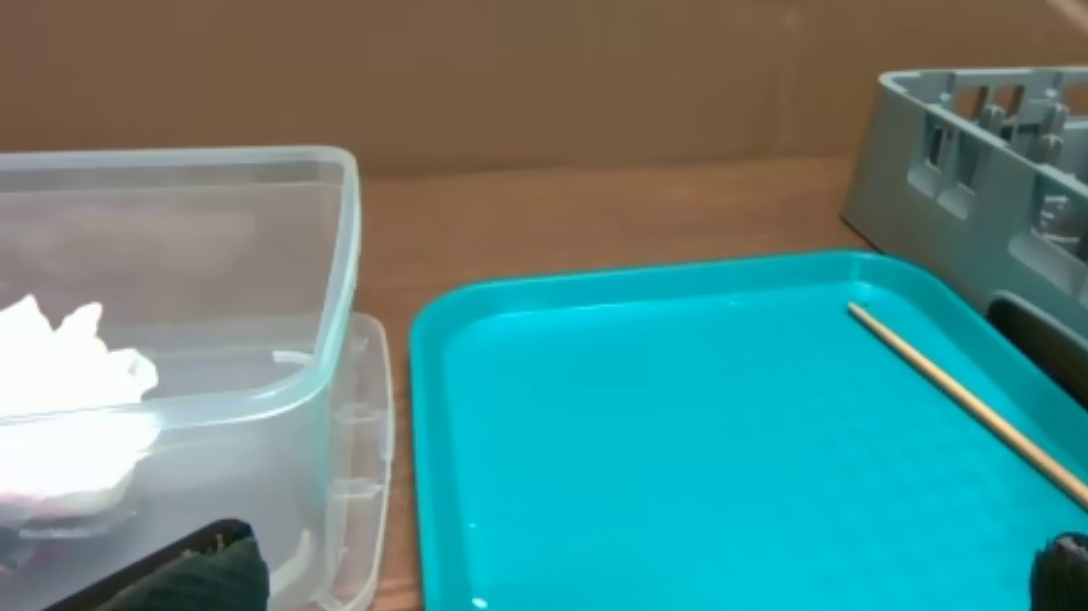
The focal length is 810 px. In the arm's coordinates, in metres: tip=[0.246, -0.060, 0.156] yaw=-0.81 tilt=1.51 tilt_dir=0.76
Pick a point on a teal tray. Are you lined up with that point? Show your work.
Teal tray: at (735, 530)
Where the gripper would land if lowered straight down: below the picture
Gap right in the picture ≈ 0.046 m
Gap up in the picture ≈ 0.163 m
Picture right, in the arm's axes = (cos(yaw), sin(yaw)) = (cos(-0.81), sin(-0.81)) = (0.689, -0.724)
Picture up, in the arm's axes = (-sin(yaw), cos(yaw)) = (0.724, 0.689)
Move = gap right × picture right + gap up × picture up = 0.046 × (0.689, -0.724) + 0.163 × (0.724, 0.689) = (0.150, 0.079) m
Target = tip + move = (0.246, -0.060) + (0.150, 0.079) = (0.396, 0.019) m
Distance to move = √(0.150² + 0.079²) = 0.170 m
Lined up (within 0.02 m)? 0.170 ≥ 0.02, so no
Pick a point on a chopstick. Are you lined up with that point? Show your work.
Chopstick: at (1010, 436)
Where the gripper would land if lowered straight down: below the picture
Gap right in the picture ≈ 0.180 m
Gap up in the picture ≈ 0.226 m
Picture right, in the arm's axes = (cos(yaw), sin(yaw)) = (cos(-0.81), sin(-0.81)) = (0.689, -0.724)
Picture up, in the arm's axes = (-sin(yaw), cos(yaw)) = (0.724, 0.689)
Move = gap right × picture right + gap up × picture up = 0.180 × (0.689, -0.724) + 0.226 × (0.724, 0.689) = (0.288, 0.025) m
Target = tip + move = (0.246, -0.060) + (0.288, 0.025) = (0.534, -0.035) m
Distance to move = √(0.288² + 0.025²) = 0.289 m
Lined up (within 0.02 m)? 0.289 ≥ 0.02, so no
